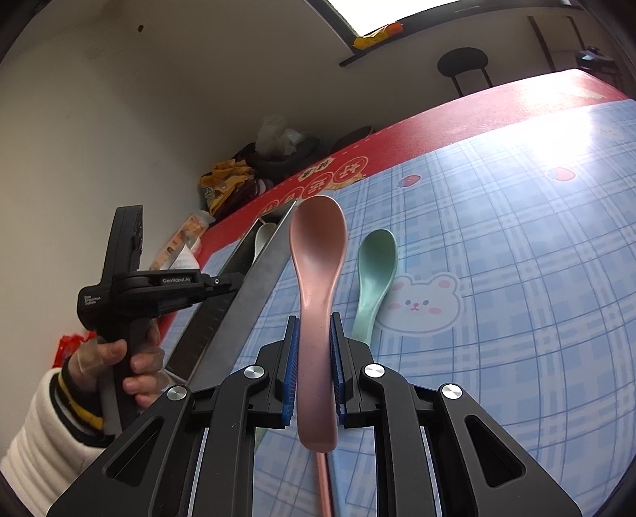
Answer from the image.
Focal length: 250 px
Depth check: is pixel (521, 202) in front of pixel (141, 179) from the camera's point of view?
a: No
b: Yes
b
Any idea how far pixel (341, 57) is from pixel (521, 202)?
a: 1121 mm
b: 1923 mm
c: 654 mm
a
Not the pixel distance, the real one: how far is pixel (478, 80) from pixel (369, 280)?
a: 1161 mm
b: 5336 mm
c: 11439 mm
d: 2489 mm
a
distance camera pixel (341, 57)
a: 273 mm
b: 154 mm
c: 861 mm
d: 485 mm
c
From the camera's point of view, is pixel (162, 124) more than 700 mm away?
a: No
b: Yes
b
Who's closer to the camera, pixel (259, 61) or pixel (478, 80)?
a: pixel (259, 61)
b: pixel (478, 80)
b
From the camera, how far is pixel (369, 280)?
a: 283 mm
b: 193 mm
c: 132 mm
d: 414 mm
b
